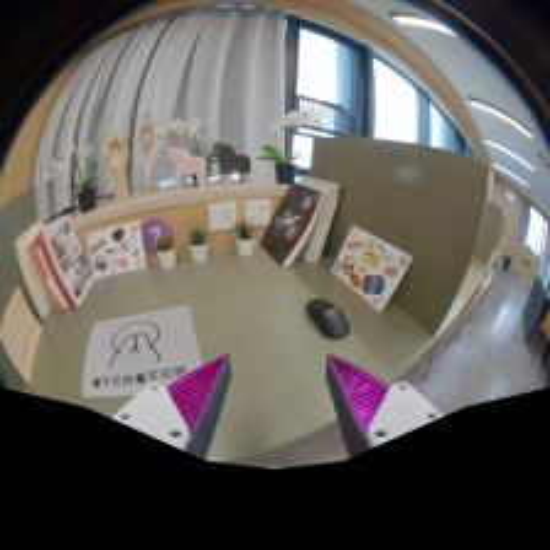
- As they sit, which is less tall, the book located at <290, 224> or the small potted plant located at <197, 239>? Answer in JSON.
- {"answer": "small potted plant"}
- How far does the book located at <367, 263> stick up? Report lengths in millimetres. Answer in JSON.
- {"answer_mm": 126}
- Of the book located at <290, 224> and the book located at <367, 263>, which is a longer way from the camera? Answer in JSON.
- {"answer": "book located at <290, 224>"}
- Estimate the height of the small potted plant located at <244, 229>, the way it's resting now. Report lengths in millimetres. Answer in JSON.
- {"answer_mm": 98}
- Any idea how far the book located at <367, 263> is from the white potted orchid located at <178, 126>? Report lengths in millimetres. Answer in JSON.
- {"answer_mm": 737}
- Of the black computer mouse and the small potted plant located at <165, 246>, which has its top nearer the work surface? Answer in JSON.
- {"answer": "black computer mouse"}
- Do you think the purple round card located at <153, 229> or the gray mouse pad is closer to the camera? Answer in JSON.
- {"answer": "gray mouse pad"}
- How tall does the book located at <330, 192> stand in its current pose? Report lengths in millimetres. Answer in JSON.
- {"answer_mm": 232}
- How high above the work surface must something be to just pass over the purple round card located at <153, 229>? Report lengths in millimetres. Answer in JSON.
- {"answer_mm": 132}
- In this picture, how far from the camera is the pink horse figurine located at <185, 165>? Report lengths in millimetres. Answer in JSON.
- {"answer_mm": 583}
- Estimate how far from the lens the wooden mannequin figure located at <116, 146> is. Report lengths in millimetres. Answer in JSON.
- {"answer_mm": 421}
